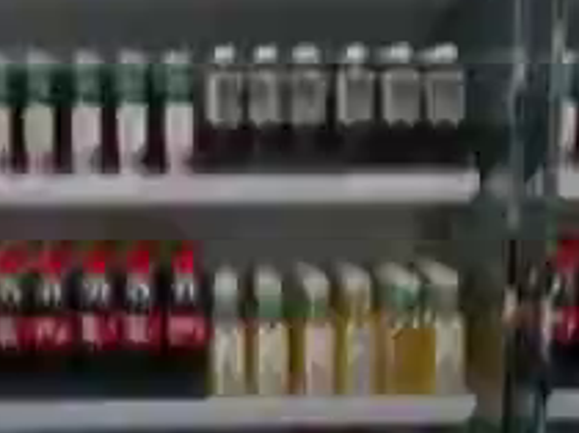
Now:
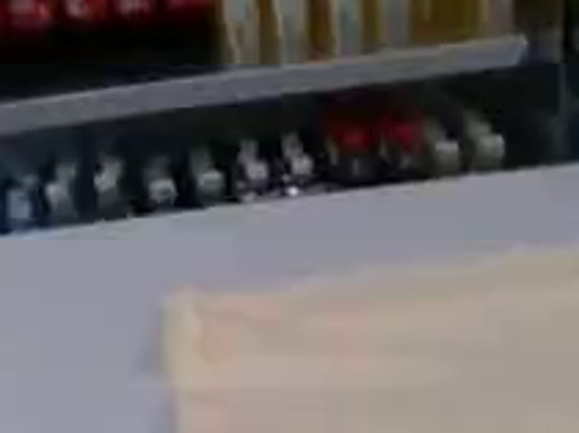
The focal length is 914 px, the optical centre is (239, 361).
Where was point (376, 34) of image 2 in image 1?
[343, 383]
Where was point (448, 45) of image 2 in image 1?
[408, 398]
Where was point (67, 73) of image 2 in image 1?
[75, 384]
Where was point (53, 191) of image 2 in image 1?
out of view
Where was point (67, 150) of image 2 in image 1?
out of view
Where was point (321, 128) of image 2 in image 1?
out of view
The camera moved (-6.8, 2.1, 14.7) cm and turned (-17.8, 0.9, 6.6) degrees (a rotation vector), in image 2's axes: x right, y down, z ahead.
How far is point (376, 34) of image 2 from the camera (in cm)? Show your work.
Match in image 1: (343, 383)
Lens distortion: small
Corrected for the turn = (343, 383) rotated by (17.8, -0.9, -6.6) degrees = (318, 80)
Parallax in x = 318 − 376 = -58 px
Pixels from centre = 318 − 239 = 79 px
Depth = (focal length × move right − pixels from centre × move ahead) / parallax = (914 × (-6.8) − 79 × 14.7) / (-58) = (-6215.2 − 1161.3) / (-58) = -7376.5 / (-58) = 127.2 cm
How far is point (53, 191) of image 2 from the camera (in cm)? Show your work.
Match in image 1: out of view, so can't triangulate
Depth by eye ≈ 134.6 cm
